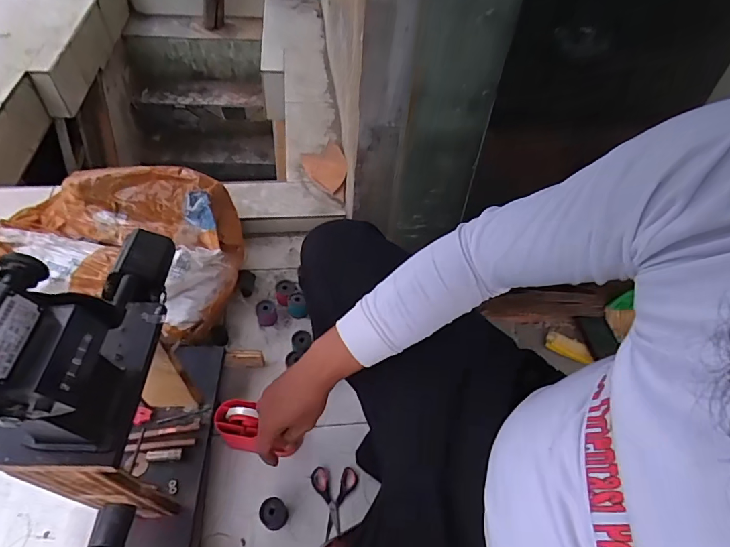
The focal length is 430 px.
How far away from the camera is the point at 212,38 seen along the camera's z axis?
2.22 meters

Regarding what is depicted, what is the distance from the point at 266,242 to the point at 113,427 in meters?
0.71

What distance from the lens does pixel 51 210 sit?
39.44 inches

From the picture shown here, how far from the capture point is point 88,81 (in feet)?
5.68

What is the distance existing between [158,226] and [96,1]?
1548 millimetres

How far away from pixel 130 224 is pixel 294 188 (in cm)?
42.2

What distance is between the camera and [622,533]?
295mm

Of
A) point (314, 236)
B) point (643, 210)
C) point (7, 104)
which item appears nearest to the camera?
point (643, 210)

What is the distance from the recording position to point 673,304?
0.27m

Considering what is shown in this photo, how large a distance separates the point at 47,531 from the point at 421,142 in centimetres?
92.2

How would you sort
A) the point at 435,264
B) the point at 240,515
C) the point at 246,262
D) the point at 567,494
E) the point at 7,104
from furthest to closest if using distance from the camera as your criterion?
the point at 7,104 > the point at 246,262 > the point at 240,515 > the point at 435,264 > the point at 567,494

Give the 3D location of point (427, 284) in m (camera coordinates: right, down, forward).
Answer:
(0.073, 0.013, 0.508)

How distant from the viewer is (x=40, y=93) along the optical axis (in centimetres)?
151.0

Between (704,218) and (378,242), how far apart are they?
465 millimetres

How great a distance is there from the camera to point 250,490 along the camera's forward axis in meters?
0.77

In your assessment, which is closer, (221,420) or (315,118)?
(221,420)

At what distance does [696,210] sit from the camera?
25.3 cm

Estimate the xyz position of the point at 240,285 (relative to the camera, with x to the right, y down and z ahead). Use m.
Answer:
(-0.293, 0.028, 1.014)

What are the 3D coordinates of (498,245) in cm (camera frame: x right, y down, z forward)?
(13.8, -2.9, 44.5)

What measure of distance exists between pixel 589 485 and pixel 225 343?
2.564 feet

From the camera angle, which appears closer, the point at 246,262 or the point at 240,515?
the point at 240,515

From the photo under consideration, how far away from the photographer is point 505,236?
0.44m

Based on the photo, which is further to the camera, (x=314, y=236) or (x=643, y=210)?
(x=314, y=236)
